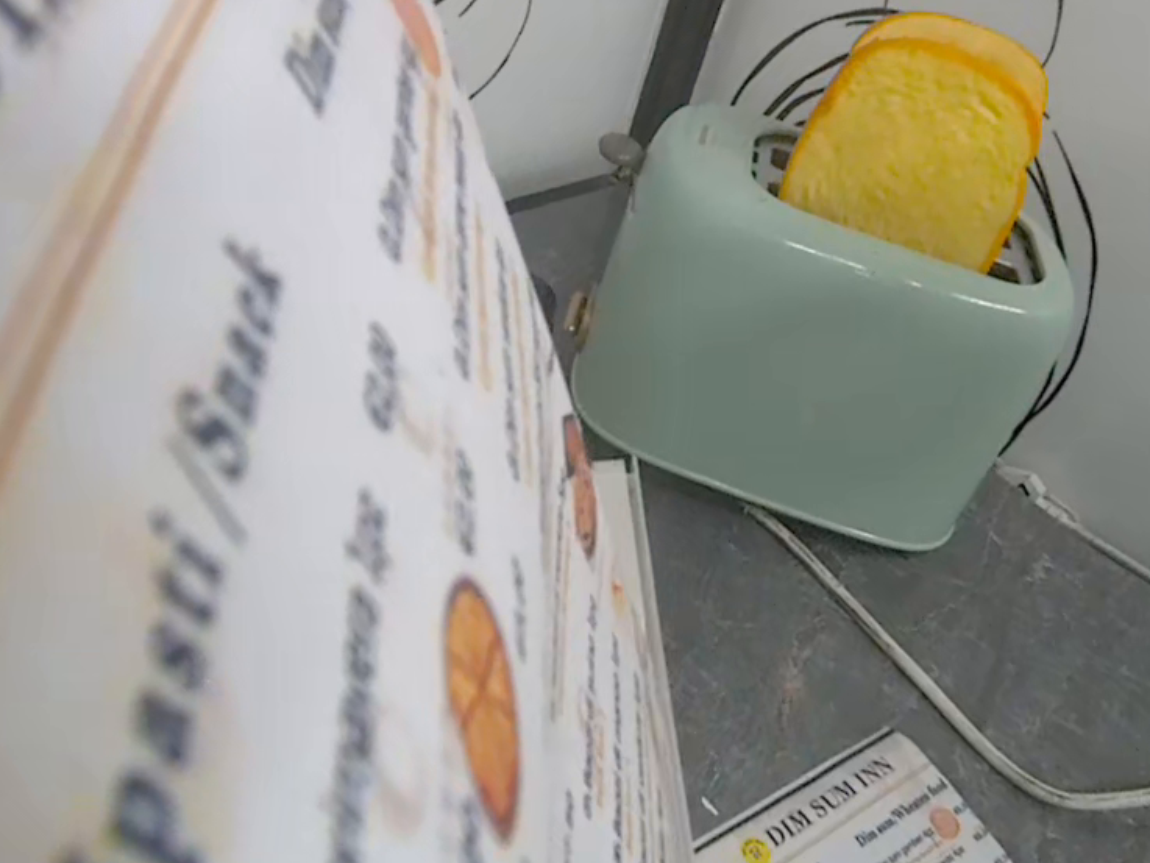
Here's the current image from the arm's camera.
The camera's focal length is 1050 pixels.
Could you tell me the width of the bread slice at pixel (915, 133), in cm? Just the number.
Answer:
10
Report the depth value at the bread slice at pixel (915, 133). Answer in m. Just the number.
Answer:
0.49
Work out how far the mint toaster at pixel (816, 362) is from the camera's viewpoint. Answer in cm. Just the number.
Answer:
52
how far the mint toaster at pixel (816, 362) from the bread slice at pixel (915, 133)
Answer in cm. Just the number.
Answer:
11
